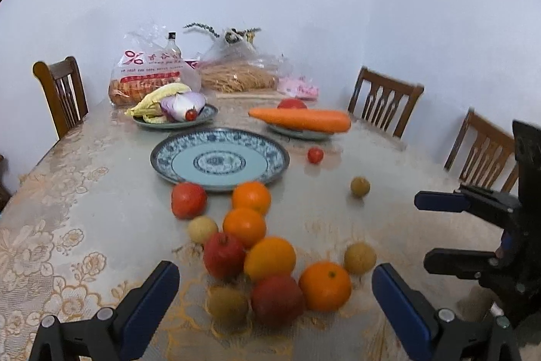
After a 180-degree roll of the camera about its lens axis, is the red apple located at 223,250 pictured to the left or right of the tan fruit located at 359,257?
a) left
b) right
b

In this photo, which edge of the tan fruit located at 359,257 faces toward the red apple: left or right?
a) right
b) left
b

